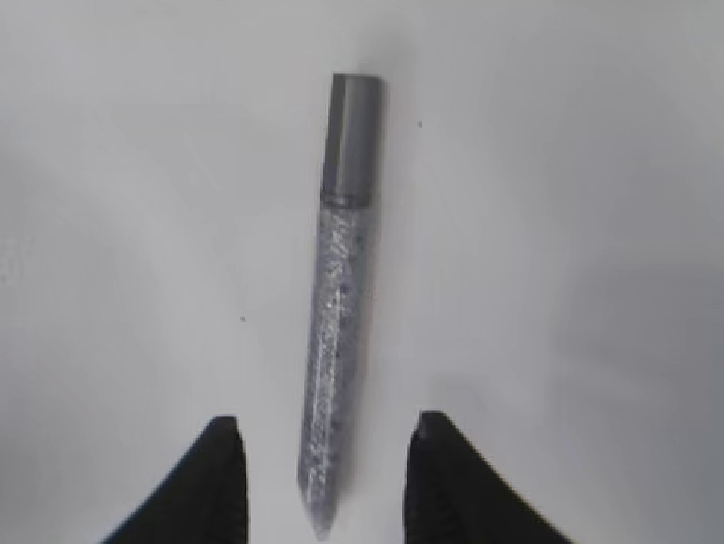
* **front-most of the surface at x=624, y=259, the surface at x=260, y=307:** the surface at x=624, y=259
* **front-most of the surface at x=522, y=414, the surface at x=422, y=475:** the surface at x=422, y=475
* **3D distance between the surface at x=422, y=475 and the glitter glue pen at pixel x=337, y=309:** 0.102 meters
